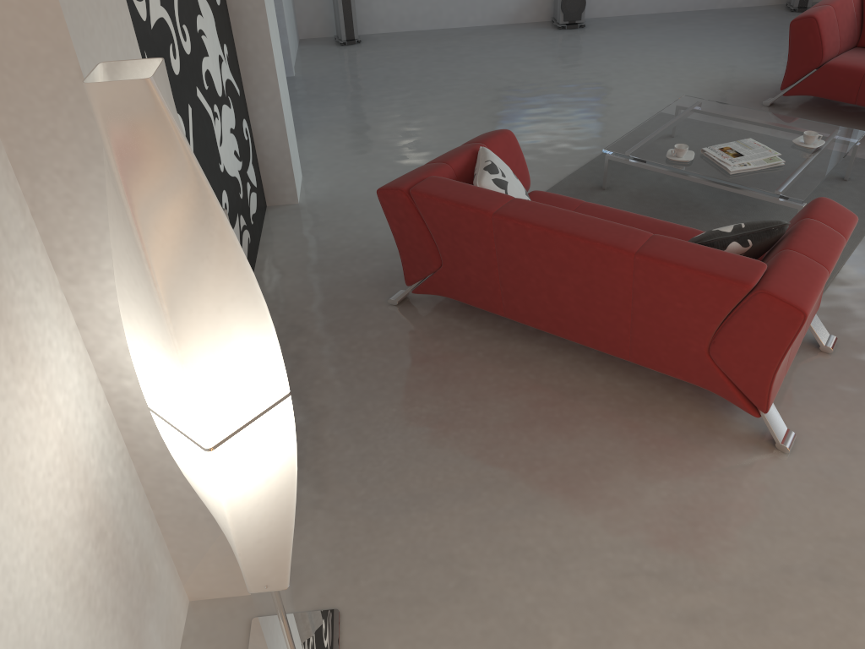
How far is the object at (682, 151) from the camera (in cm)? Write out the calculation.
Edges: (666, 153), (694, 153)
Real span ≈ 16.2 cm
Apparent span = 694 - 666 = 28 px
Focal length ≈ 750 px
Distance = focal length · real span / apparent span = 750 · 16.2 / 28 = 433.9 cm
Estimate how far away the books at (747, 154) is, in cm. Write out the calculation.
Edges: (701, 150), (784, 163)
Real span ≈ 47.9 cm
Apparent span = √((784 - 701)² + (163 - 150)²) = 84 px
Distance = focal length · real span / apparent span = 750 · 47.9 / 84 = 427.7 cm
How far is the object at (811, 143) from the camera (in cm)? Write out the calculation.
Edges: (794, 143), (824, 139)
Real span ≈ 17.8 cm
Apparent span = √((824 - 794)² + (143 - 139)²) = 30 px
Distance = focal length · real span / apparent span = 750 · 17.8 / 30 = 445.0 cm
